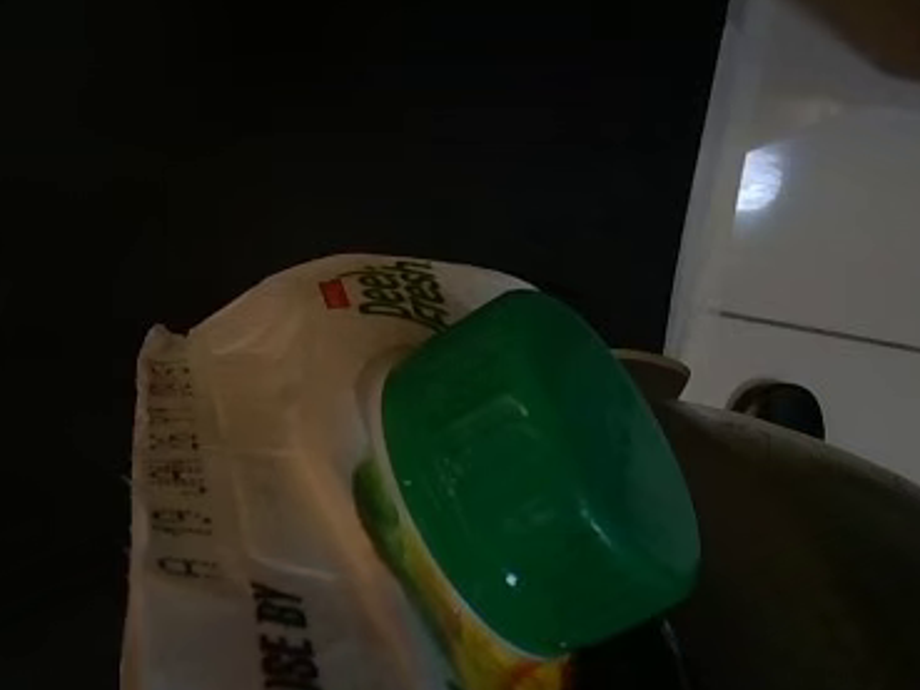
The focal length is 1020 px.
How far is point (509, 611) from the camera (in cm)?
7.2
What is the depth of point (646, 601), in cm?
7.1
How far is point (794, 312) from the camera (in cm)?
58.7
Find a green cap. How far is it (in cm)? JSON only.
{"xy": [527, 452], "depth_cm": 6.8}
